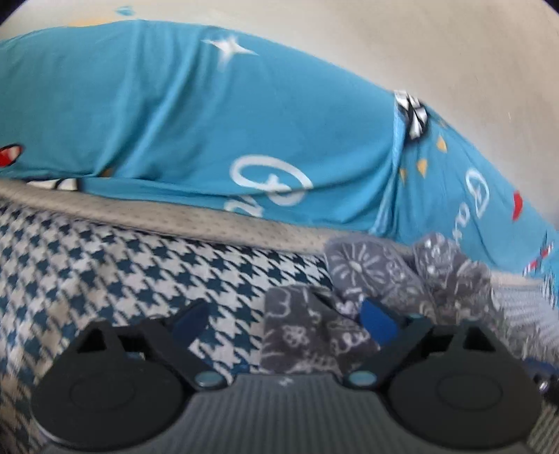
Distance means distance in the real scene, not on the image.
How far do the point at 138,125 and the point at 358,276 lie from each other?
230mm

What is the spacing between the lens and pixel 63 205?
0.165m

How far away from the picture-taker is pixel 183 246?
204mm

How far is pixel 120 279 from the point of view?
0.530 feet

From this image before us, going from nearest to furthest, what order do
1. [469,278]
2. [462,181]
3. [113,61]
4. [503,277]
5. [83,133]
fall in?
[113,61], [83,133], [469,278], [462,181], [503,277]

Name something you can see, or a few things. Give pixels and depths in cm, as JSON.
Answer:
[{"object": "long blue cushion", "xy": [210, 122], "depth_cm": 20.2}, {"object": "houndstooth cover", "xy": [105, 265], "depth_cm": 16.1}]

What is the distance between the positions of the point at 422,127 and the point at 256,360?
0.279m

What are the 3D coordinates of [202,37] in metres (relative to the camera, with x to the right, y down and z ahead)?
(-0.071, -0.176, 0.166)

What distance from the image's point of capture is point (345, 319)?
0.574ft

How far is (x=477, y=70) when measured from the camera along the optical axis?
0.861 feet

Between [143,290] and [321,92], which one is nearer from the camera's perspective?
[143,290]

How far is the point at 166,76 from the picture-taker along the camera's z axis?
17.0cm

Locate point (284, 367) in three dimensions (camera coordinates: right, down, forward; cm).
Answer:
(0.0, 6.8, 13.0)

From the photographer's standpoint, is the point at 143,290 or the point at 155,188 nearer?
the point at 143,290

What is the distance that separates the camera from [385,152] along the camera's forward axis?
0.790 ft

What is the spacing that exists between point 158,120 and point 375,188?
218 mm

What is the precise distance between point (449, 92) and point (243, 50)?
1.041ft

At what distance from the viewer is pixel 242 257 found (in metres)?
0.219
